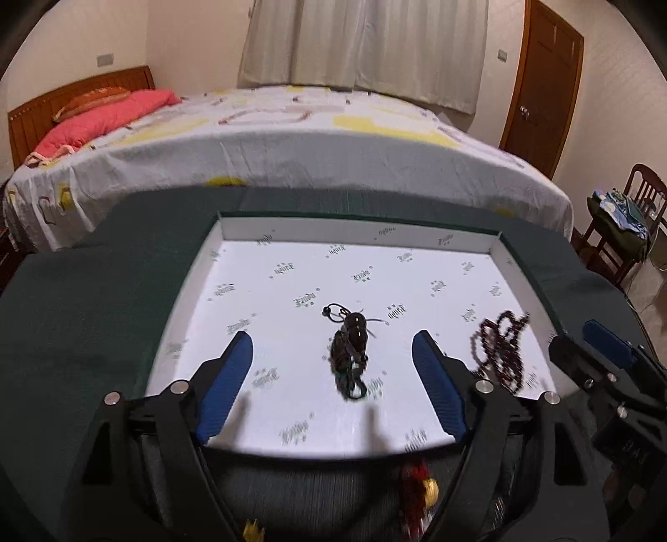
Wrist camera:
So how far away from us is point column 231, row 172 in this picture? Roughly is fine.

~42 centimeters.

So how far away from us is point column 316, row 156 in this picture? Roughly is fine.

~41 centimeters.

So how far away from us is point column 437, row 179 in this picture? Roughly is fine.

~43 centimeters.

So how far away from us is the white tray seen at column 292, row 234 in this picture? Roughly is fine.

~26 centimeters.

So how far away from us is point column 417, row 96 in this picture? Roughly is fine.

~138 centimeters.

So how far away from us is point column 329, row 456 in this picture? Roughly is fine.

~12 centimeters.

